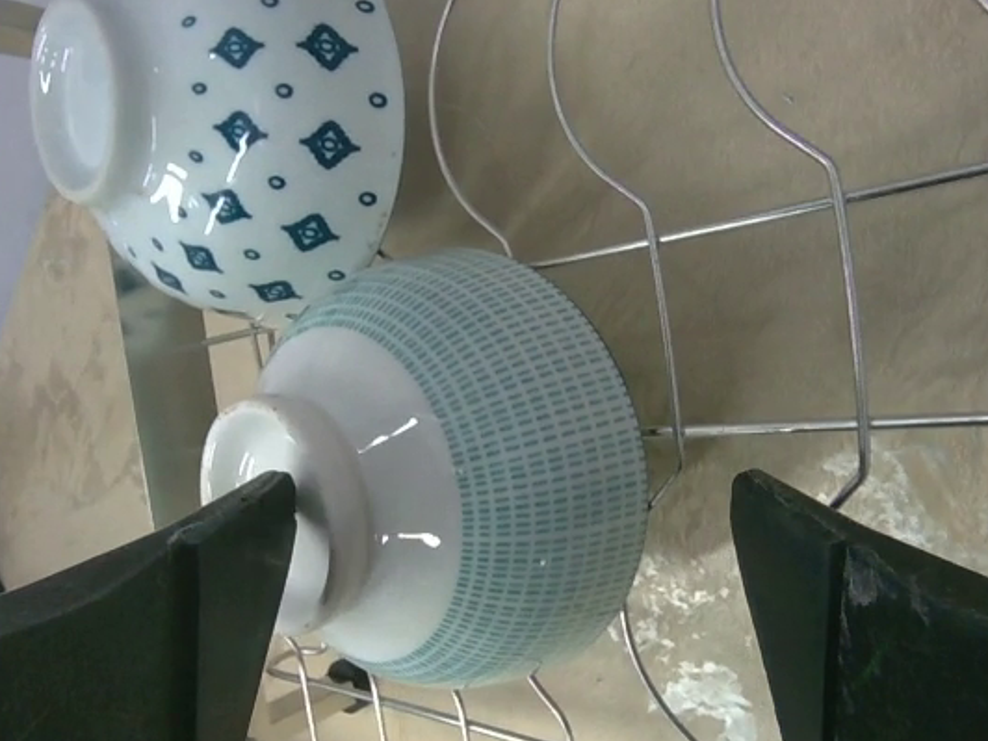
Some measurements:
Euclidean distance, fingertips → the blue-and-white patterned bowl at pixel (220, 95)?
11.5 cm, roughly.
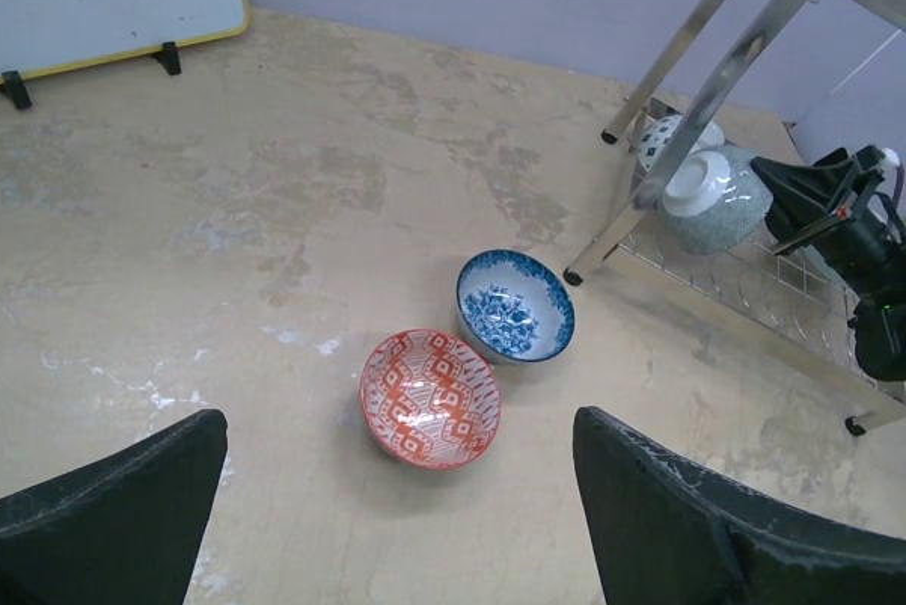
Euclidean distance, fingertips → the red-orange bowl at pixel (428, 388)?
37.1 cm, roughly.
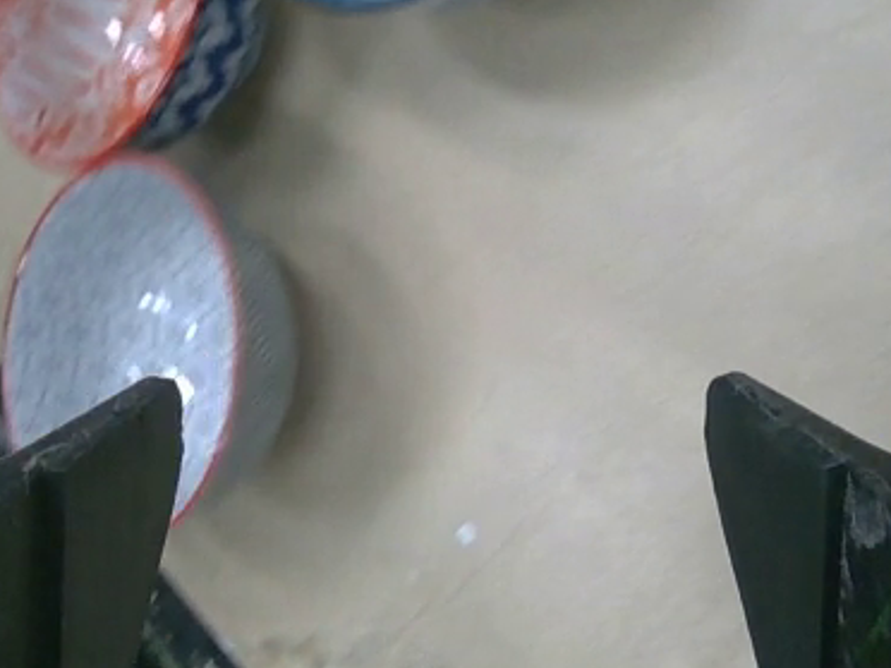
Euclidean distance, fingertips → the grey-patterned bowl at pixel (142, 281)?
21.1 cm, roughly.
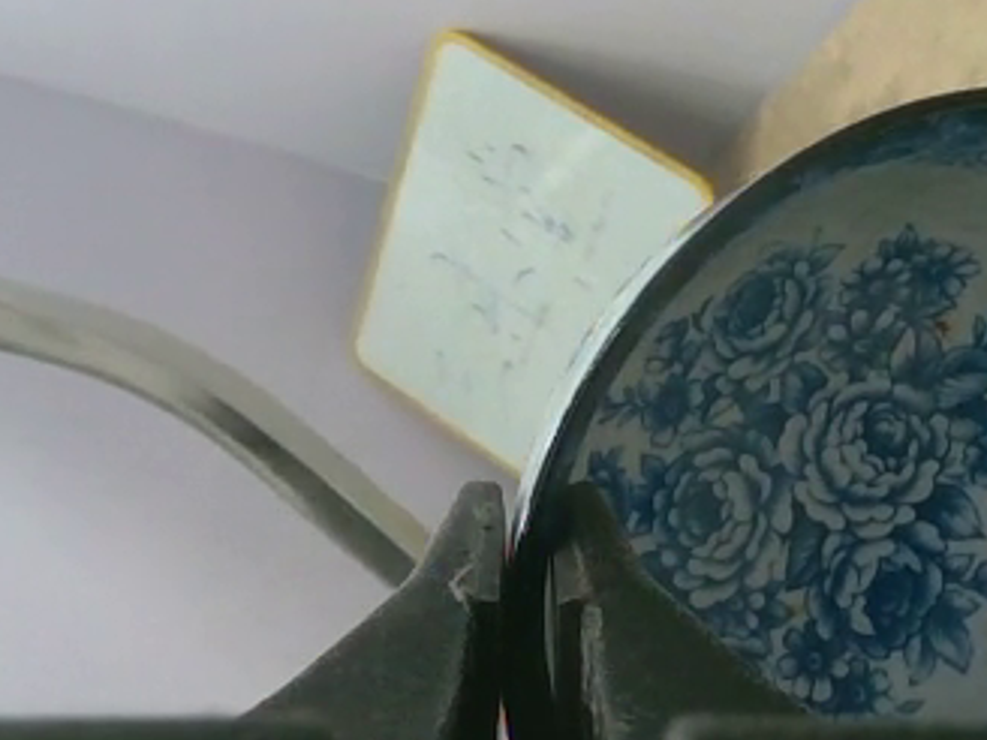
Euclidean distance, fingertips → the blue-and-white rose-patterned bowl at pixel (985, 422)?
6.6 cm, roughly.
